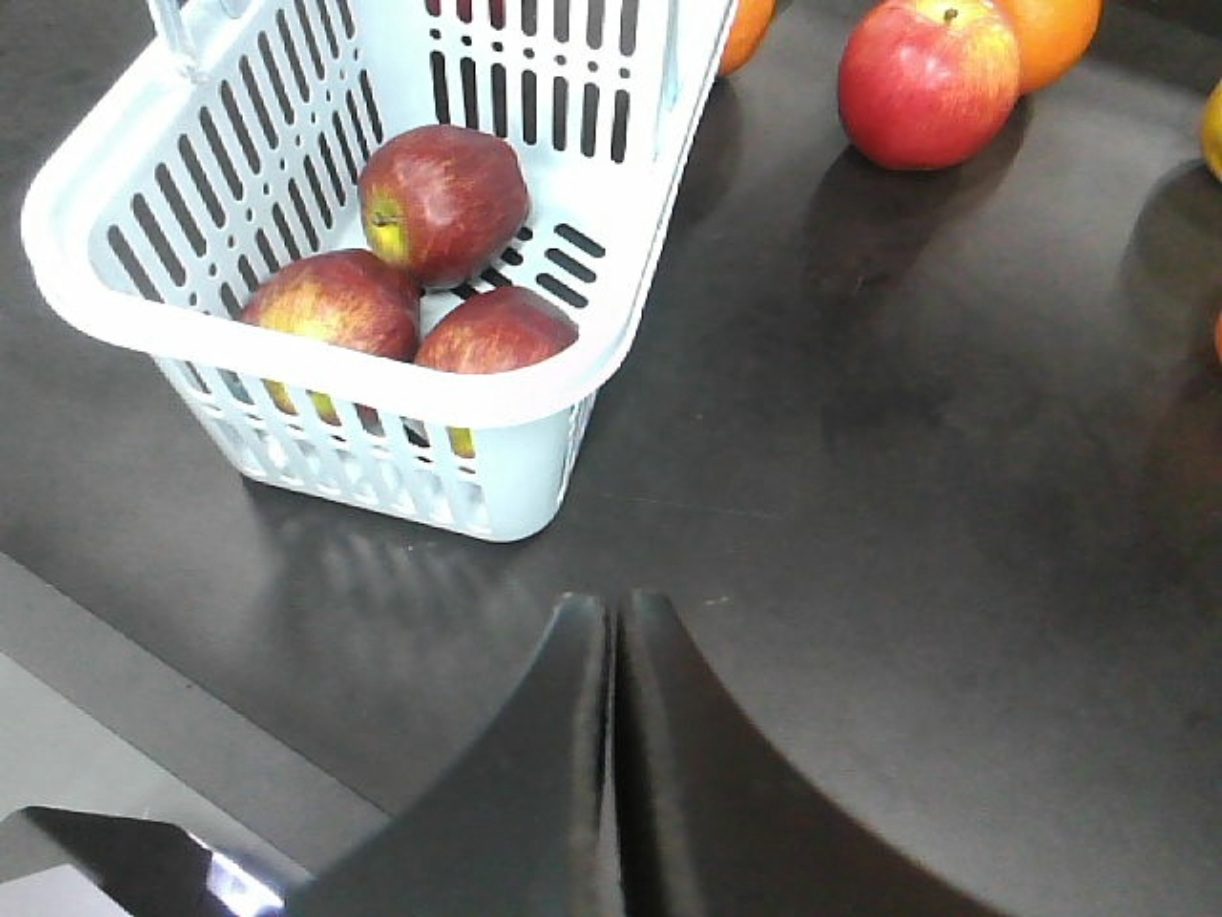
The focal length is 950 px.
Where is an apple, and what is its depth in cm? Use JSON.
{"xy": [927, 81], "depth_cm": 46.1}
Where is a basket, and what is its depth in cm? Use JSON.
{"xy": [210, 170], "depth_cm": 36.7}
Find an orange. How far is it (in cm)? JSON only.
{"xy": [1045, 46], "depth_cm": 50.4}
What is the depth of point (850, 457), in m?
0.44
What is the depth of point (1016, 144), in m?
0.57
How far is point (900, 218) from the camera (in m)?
0.53
